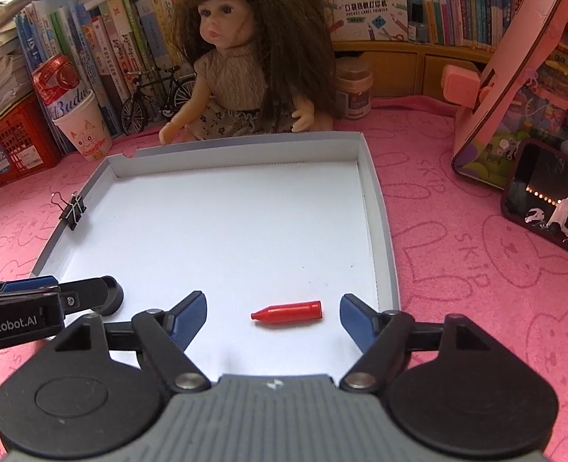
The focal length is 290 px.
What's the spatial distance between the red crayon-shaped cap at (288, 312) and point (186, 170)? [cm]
20.9
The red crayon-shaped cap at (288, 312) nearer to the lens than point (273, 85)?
Yes.
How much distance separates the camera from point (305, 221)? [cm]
24.4
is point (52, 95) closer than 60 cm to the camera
Yes.
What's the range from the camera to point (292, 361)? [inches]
6.8
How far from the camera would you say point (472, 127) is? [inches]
8.8
